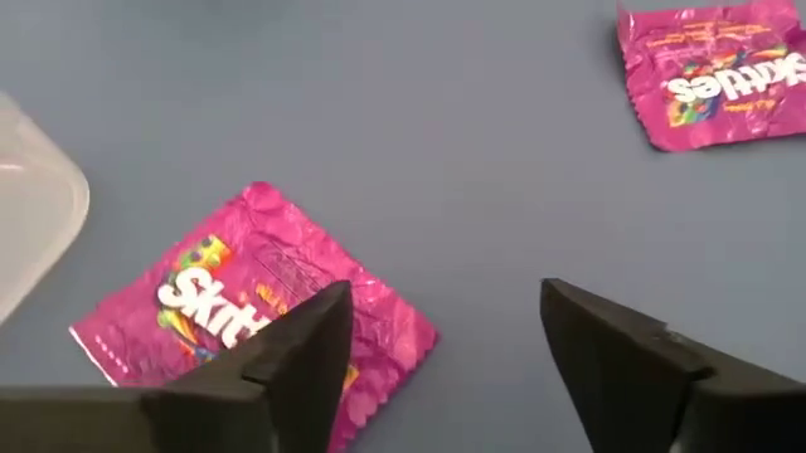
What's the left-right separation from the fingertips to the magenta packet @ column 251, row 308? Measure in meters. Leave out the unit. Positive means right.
-0.060
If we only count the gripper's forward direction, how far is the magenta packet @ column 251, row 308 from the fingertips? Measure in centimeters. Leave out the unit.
1.8
